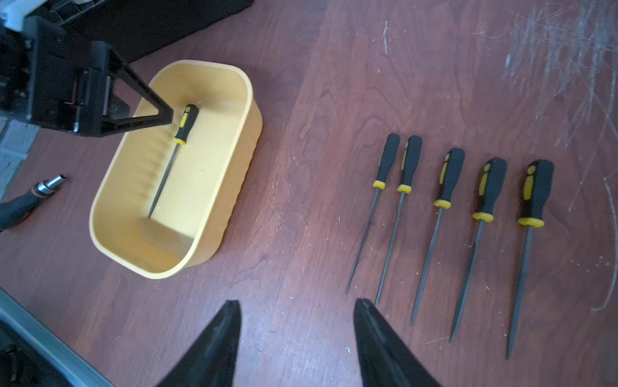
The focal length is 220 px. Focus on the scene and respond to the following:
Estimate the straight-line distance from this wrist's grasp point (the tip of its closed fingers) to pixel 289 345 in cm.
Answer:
17.7

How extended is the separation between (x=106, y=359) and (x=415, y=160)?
1.480ft

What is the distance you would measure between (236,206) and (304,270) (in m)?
0.119

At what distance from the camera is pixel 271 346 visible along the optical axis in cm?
24.0

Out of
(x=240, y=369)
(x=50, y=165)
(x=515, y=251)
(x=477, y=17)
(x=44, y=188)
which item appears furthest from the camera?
(x=50, y=165)

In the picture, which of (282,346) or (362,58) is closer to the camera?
(282,346)

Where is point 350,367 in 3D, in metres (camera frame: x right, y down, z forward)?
(0.053, 0.167, 0.219)

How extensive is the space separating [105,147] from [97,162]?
27 millimetres

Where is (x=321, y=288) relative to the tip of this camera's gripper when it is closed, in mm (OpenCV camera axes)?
(25, 52, 147)

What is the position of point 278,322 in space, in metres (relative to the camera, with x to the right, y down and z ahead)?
(-0.023, 0.138, 0.244)

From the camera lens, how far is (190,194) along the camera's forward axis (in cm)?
30.8

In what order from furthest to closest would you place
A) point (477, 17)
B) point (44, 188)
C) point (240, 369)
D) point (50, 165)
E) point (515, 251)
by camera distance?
point (50, 165), point (44, 188), point (477, 17), point (240, 369), point (515, 251)

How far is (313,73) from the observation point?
31.5 cm

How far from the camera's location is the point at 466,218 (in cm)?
22.8

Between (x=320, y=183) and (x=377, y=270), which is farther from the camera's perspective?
(x=320, y=183)

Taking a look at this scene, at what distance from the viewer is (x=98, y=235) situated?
0.263m

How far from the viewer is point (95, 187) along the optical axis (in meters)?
0.358

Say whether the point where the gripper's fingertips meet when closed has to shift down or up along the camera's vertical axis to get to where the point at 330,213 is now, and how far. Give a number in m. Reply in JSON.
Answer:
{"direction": "up", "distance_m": 0.025}

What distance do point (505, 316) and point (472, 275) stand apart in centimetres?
3.9

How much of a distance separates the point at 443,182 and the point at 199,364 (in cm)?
25.3

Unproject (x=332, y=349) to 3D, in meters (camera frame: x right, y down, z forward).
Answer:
(0.036, 0.155, 0.226)

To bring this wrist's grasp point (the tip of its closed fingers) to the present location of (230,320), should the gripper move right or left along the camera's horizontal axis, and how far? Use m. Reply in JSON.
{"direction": "left", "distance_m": 0.026}

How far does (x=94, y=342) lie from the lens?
29.2 centimetres

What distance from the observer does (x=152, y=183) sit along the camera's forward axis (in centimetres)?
32.5

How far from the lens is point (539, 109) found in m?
0.239

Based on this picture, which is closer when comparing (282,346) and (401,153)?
(282,346)

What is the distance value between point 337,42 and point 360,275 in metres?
0.301
